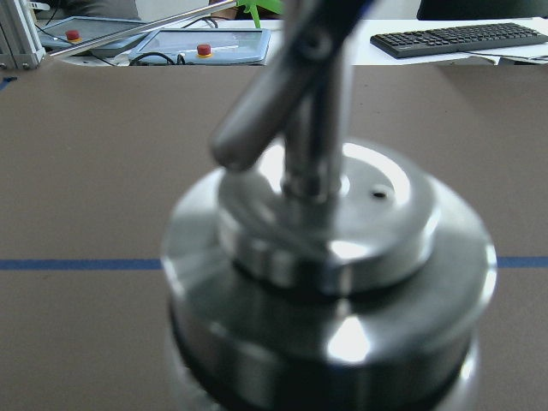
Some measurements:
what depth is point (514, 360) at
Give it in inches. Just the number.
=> 8.7
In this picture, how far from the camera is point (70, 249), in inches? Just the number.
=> 11.4
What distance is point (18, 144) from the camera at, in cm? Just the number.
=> 41.2
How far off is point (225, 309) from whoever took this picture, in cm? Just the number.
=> 7.7
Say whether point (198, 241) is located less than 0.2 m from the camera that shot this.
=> yep
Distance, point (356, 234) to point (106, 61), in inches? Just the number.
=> 37.0
